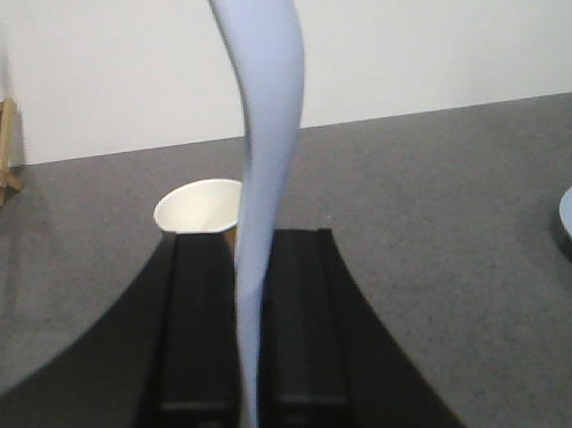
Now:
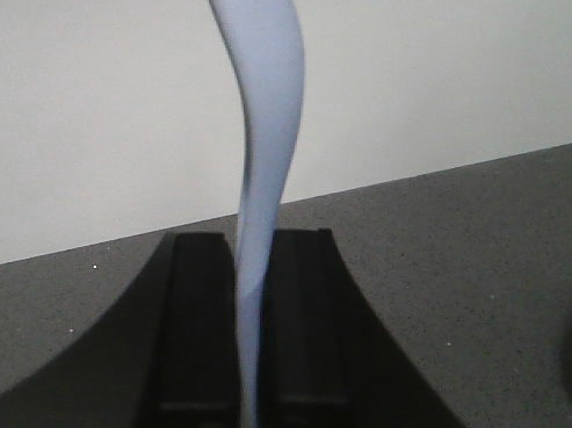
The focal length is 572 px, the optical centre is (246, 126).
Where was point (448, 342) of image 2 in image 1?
[468, 207]
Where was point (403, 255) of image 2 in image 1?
[445, 157]
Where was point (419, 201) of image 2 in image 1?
[467, 123]
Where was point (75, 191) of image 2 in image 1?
[194, 99]
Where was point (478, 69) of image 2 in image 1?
[529, 17]
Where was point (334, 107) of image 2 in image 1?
[401, 44]
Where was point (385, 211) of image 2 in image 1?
[437, 129]
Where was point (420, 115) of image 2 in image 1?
[476, 55]
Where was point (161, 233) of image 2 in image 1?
hidden
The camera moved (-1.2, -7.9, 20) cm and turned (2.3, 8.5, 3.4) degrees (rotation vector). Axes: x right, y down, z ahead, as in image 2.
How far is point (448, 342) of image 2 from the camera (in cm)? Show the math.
Same point in image 1: (468, 207)
Lens distortion: small
Without the rotation = (468, 207) rotated by (-2.3, -8.5, -3.4) degrees = (381, 216)
Disparity in y = 216 - 342 = -126 px
Pixels from centre = 216 - 126 = 90 px
Depth = (focal length * move down - pixels from centre * move ahead) / disparity = (572 * (-7.9) - 90 * 20) / (-126) = (-4518.8 - 1800) / (-126) = -6318.8 / (-126) = 50.1 cm
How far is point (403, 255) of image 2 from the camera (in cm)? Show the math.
Same point in image 1: (445, 157)
Lens distortion: small
Without the rotation = (445, 157) rotated by (-2.3, -8.5, -3.4) degrees = (356, 169)
Disparity in y = 169 - 255 = -86 px
Pixels from centre = 169 - 126 = 43 px
Depth = (focal length * move down - pixels from centre * move ahead) / disparity = (572 * (-7.9) - 43 * 20) / (-86) = (-4518.8 - 860) / (-86) = -5378.8 / (-86) = 62.5 cm
